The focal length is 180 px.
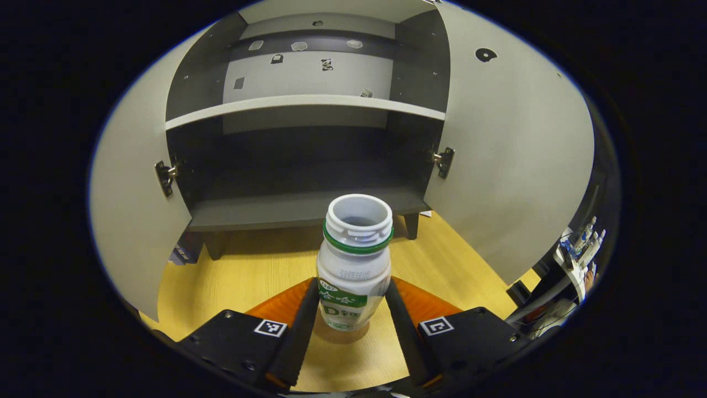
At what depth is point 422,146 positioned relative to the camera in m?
0.335

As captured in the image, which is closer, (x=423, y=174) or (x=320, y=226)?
(x=423, y=174)

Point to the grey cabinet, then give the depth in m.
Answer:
(297,207), 0.317 m

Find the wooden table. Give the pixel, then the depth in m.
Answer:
(248, 271), 0.286 m

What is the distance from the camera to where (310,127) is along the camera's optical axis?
1.476ft

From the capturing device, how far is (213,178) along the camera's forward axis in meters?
0.333

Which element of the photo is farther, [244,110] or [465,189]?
[465,189]

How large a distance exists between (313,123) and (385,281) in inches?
18.85

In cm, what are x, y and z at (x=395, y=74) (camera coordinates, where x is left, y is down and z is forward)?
(-12.6, -42.3, 38.4)

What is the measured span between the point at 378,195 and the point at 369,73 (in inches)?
16.47

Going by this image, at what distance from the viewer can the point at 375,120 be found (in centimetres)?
48.5

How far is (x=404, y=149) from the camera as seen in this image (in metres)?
0.410

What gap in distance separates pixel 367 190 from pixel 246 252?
0.311m

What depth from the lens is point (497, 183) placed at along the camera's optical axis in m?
0.181

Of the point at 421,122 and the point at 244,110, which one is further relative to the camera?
the point at 421,122

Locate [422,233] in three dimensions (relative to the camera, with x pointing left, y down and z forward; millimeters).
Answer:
(-189, 100, 449)

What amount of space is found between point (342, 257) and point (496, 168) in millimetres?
237

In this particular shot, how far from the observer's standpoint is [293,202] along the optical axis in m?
0.328

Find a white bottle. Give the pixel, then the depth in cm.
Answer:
(353, 260), 8.9 cm

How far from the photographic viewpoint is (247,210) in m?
0.293
